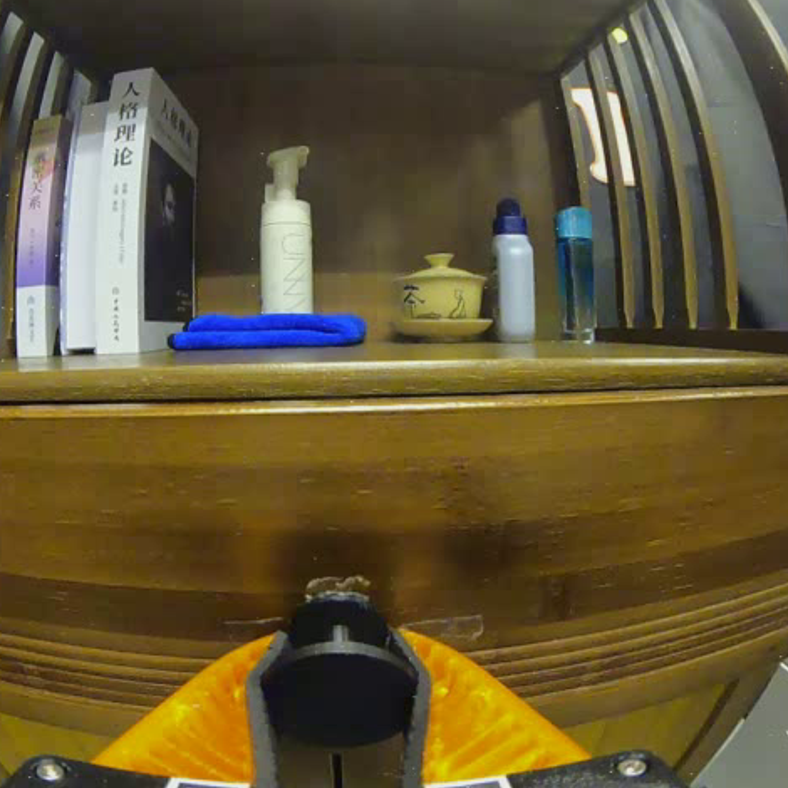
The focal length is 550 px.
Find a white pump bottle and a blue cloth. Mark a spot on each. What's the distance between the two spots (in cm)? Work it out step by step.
White pump bottle: pixel (282, 240), depth ~ 42.6 cm
Blue cloth: pixel (223, 332), depth ~ 39.4 cm
Offset across the image ~ 10.1 cm
Depth offset = 42.6 - 39.4 = 3.2 cm
Total distance = sqrt(offset across the image**2 + depth offset**2) = sqrt(10.1**2 + 3.2**2) = 10.6 cm
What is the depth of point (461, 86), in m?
0.496
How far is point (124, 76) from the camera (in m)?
0.339
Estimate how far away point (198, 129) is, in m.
0.505
